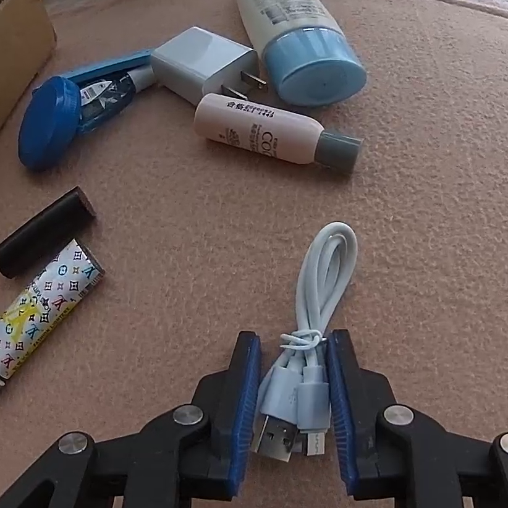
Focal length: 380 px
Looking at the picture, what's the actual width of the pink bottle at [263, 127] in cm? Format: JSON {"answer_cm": 2.0}
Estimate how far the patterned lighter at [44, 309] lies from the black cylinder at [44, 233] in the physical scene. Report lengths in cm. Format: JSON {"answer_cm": 3.4}
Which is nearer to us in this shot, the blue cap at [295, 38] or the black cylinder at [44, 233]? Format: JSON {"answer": "black cylinder"}
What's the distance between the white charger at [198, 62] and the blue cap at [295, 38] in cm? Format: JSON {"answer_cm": 4.7}
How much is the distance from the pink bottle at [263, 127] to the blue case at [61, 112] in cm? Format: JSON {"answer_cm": 9.9}
